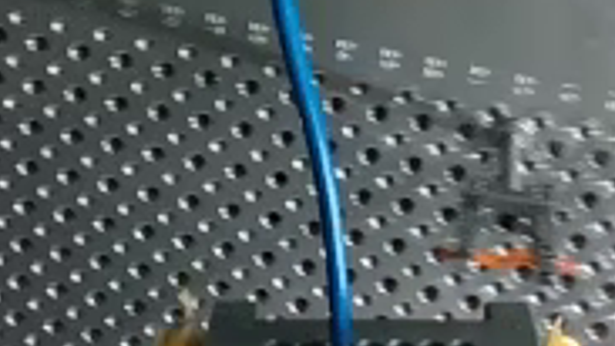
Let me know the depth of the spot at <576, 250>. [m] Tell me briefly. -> In this image, the depth of the spot at <576, 250> is roughly 0.452 m.
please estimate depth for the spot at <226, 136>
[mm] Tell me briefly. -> The spot at <226, 136> is at a depth of 468 mm.
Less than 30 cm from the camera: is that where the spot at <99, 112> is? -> Nope
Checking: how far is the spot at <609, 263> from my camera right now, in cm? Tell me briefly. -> The spot at <609, 263> sits 45.0 cm from the camera.
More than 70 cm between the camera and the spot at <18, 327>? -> Nope
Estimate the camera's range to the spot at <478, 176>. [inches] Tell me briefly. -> The spot at <478, 176> lies at roughly 17.8 in from the camera.
